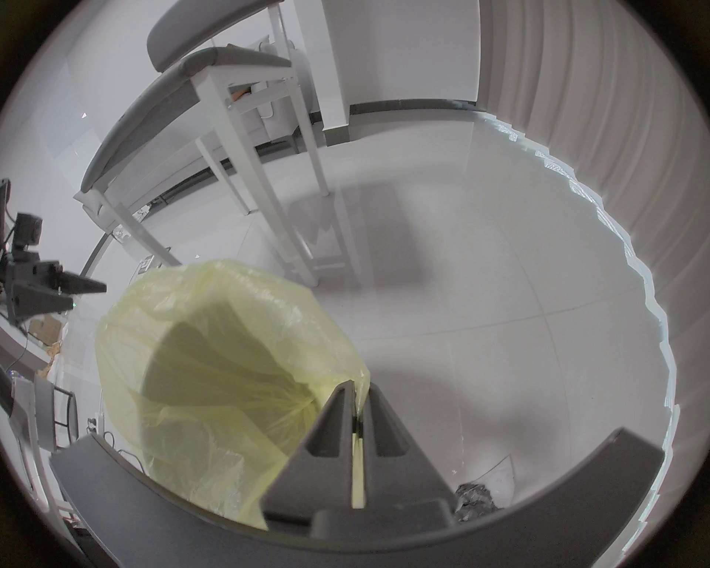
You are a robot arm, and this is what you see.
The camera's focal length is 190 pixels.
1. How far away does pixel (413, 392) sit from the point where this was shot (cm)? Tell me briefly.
About 29.4 centimetres.
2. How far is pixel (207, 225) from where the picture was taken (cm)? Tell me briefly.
71.0 centimetres or so.
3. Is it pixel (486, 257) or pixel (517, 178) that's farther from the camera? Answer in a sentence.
Pixel (517, 178) is further.
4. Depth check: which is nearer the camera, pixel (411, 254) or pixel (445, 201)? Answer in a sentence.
It's pixel (411, 254).
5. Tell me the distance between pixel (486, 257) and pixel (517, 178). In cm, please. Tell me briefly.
Roughly 51.3 centimetres in a straight line.
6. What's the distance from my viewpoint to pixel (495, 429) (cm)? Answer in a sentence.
The camera is 22.9 centimetres from pixel (495, 429).
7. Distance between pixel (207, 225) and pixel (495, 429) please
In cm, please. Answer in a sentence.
I'd say 114.4 centimetres.
